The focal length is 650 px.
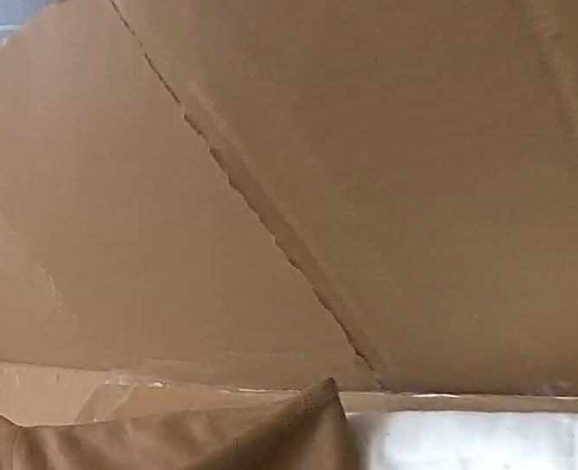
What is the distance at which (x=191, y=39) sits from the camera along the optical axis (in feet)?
0.628

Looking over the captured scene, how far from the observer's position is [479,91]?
16.2 centimetres

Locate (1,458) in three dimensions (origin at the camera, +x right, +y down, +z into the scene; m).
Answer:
(-0.178, 0.122, 0.343)

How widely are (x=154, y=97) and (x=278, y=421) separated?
0.136m

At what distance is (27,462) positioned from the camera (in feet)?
1.081

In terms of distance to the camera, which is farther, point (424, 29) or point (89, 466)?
point (89, 466)

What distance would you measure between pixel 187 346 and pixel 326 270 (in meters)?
0.129

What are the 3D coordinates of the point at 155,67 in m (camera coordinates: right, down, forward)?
(-0.046, -0.058, 0.211)

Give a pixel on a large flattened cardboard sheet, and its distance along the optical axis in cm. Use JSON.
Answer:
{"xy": [569, 142], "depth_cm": 15.9}

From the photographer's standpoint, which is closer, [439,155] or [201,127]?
[439,155]

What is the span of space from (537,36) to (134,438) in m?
0.263

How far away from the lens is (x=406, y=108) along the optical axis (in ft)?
0.581

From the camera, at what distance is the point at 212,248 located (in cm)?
27.6

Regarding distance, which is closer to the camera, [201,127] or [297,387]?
[201,127]

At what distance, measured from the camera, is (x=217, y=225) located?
263mm

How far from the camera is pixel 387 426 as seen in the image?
0.824 ft

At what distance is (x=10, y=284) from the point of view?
43.3 centimetres

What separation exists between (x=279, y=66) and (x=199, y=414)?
18.0 cm
